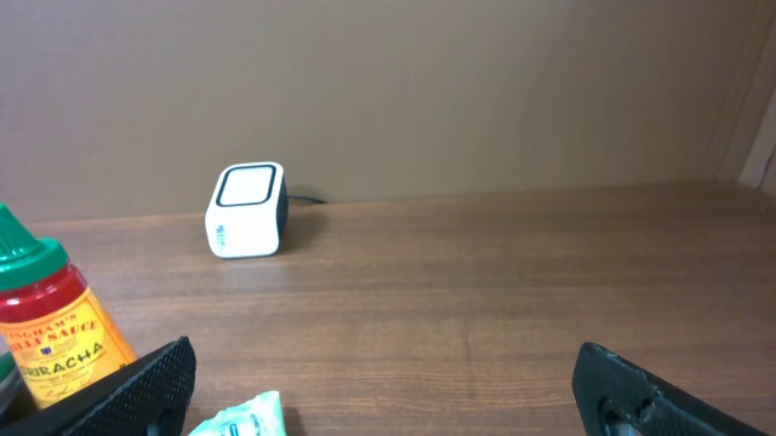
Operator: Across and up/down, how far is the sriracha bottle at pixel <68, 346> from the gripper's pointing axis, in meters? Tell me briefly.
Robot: Go 0.191 m left and 0.098 m down.
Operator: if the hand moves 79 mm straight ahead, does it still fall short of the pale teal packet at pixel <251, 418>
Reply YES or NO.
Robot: YES
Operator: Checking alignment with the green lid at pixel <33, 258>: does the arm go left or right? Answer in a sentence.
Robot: Relative to my fingers, the green lid at pixel <33, 258> is on my left.
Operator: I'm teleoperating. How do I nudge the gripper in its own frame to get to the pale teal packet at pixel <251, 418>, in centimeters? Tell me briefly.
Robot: You'd move 8.7 cm left, 15.5 cm down and 10.5 cm forward.
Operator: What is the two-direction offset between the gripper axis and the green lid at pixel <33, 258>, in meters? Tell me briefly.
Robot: The gripper should go 0.196 m left and 0.040 m down.
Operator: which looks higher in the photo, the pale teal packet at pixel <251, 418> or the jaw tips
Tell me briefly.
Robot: The jaw tips are higher in the photo.
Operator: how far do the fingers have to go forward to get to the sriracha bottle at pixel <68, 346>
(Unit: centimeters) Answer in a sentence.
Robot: Projected onto the approach axis, the distance from the fingertips to the sriracha bottle at pixel <68, 346> comes to 10.7 cm.
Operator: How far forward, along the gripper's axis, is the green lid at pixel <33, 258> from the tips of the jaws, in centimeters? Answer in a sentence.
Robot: Along where the gripper points, the separation between its tips and the green lid at pixel <33, 258> is 11.4 cm.
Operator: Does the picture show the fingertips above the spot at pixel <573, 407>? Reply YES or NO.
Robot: YES.
